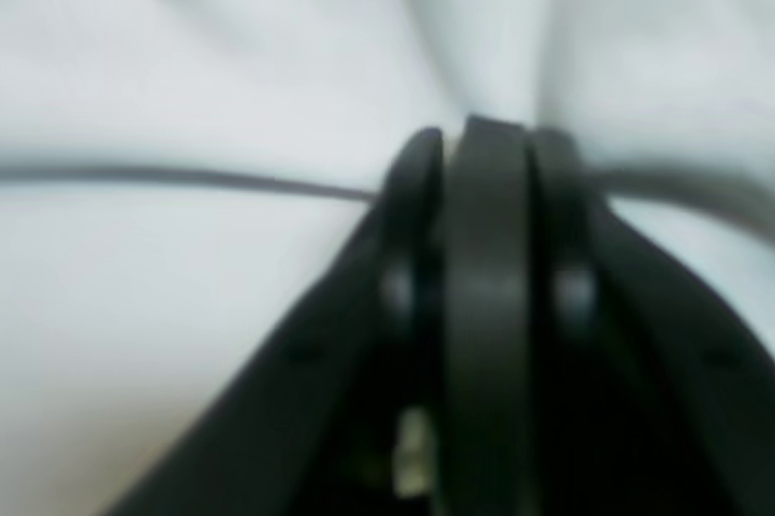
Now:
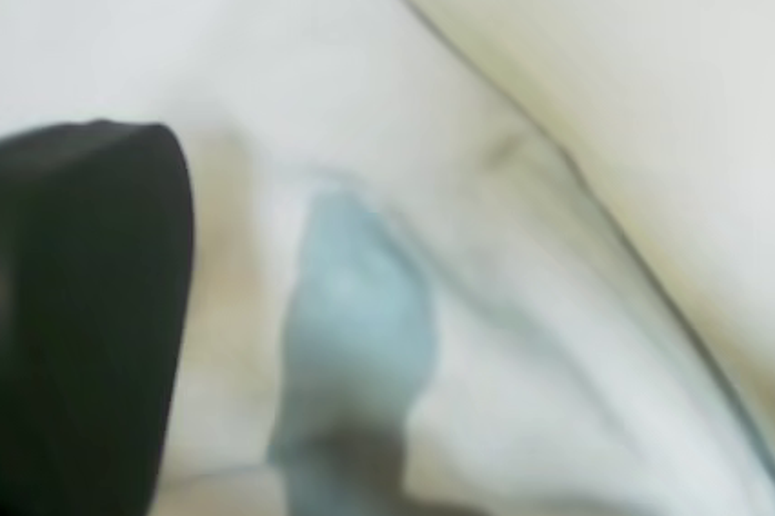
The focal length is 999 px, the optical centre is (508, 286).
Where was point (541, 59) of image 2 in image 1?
out of view
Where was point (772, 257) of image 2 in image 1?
out of view
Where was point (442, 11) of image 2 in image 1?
out of view
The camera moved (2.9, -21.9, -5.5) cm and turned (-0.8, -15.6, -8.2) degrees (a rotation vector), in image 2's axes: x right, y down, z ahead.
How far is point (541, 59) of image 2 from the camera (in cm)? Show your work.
Same point in image 1: out of view, so can't triangulate
Depth by eye ~ 15.1 cm
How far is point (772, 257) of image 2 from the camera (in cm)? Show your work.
Same point in image 1: out of view, so can't triangulate
Depth by eye ~ 14.2 cm
